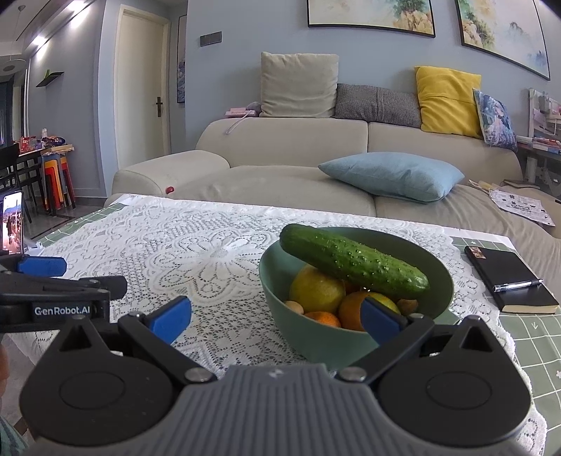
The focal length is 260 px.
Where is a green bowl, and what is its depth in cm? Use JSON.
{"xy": [336, 347], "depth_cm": 17.7}
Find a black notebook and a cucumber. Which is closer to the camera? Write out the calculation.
Black notebook: pixel (497, 266), depth: about 35.3 cm
Cucumber: pixel (339, 257), depth: about 23.6 cm
Depths: 23.6 < 35.3
Closer to the camera: cucumber
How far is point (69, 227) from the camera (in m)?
0.57
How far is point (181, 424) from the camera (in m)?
0.04
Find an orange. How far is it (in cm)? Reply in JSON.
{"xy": [349, 309], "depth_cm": 23.8}
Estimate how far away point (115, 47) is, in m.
1.70
